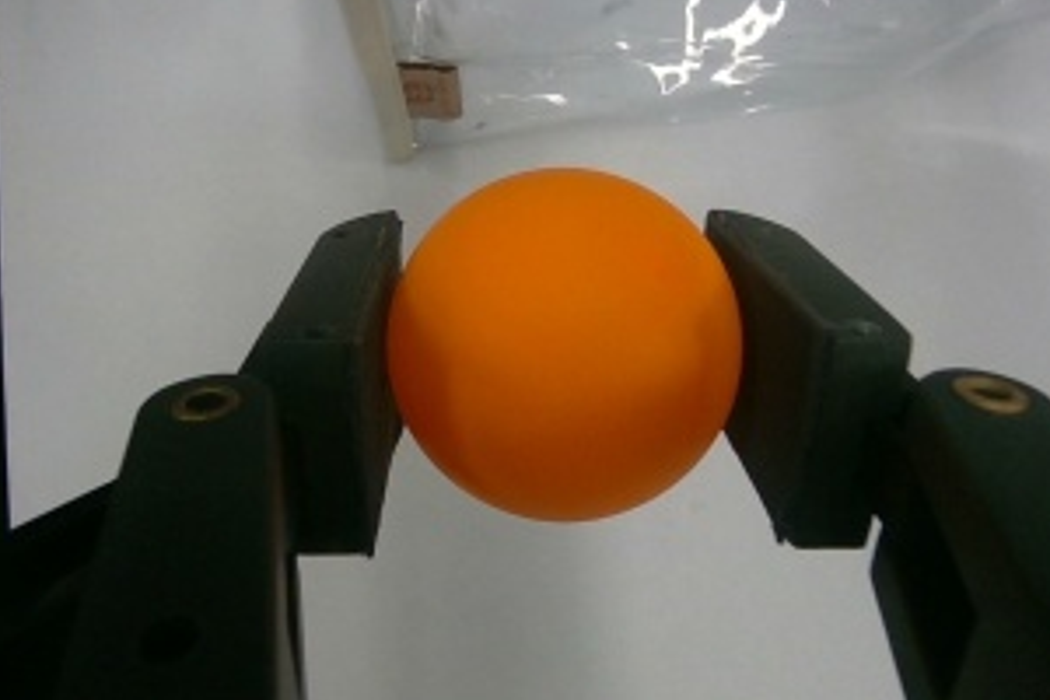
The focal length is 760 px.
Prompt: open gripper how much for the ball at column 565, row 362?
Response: 4.2 centimeters

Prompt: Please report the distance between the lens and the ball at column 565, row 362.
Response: 8.5 centimeters

